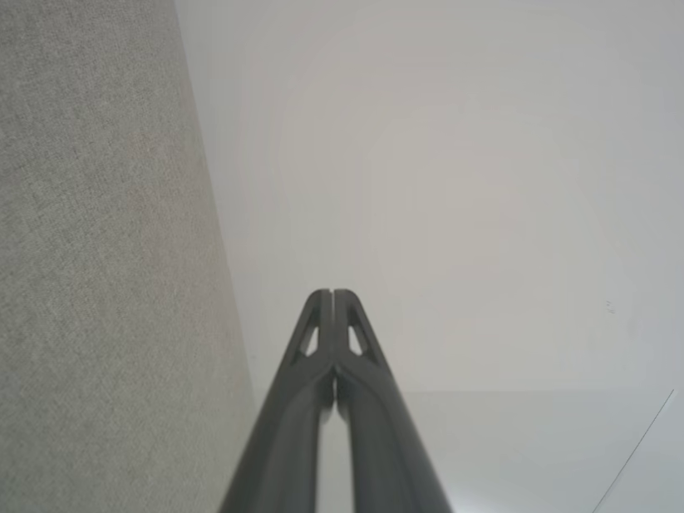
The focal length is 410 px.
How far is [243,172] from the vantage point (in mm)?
585

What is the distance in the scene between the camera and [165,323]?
302mm

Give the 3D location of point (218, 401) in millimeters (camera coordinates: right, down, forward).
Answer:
(-127, 148, 427)

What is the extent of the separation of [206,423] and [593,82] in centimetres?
55.5

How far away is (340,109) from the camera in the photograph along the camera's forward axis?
519mm

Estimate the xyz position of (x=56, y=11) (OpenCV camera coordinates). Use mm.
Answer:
(-138, -118, 186)

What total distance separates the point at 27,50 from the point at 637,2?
0.541 metres

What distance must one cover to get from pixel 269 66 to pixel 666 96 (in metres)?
0.471

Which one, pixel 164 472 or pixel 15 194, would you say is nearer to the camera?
pixel 15 194

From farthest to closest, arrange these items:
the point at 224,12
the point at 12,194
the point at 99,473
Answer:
the point at 224,12 > the point at 99,473 > the point at 12,194

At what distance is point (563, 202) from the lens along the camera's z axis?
1.806 feet

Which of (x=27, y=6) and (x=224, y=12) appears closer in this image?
(x=27, y=6)

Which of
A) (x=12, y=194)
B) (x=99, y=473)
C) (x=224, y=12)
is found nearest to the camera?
(x=12, y=194)

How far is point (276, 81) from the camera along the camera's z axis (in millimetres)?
510

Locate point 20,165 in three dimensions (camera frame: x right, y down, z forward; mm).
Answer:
(-136, -38, 167)

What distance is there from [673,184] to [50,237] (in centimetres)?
65.5

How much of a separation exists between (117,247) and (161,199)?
6.9 cm

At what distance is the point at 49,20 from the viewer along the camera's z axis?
181mm

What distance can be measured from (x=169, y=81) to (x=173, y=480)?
0.313 metres

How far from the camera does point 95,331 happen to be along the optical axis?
0.219 metres

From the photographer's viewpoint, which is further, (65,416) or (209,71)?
(209,71)

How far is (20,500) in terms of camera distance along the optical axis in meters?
0.175

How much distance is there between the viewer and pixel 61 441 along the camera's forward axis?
19.6 centimetres
